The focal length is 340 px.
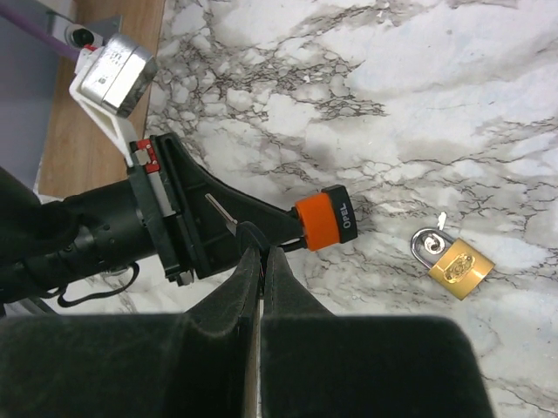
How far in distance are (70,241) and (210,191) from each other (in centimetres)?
9.1

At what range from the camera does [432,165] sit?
0.920 ft

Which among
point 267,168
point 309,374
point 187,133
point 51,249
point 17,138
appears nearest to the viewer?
point 309,374

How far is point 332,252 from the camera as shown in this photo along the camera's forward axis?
0.315 metres

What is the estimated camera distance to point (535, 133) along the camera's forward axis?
0.248 metres

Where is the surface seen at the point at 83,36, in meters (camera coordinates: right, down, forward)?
(-0.263, -0.232, 0.449)

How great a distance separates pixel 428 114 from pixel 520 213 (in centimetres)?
10.5

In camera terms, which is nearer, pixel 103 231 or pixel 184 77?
pixel 103 231

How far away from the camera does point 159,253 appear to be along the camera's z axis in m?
0.213

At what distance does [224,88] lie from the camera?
39.5 centimetres

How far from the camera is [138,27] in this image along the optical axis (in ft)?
1.512

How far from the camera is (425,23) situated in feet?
0.959

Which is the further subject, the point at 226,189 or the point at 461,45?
the point at 461,45

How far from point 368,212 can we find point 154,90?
33.0 cm

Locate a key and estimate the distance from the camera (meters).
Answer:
[228, 219], 0.242 meters

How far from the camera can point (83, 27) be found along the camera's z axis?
45.7 cm

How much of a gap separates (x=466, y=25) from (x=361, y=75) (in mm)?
90

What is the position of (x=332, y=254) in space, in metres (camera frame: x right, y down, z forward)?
(0.047, 0.040, 0.315)
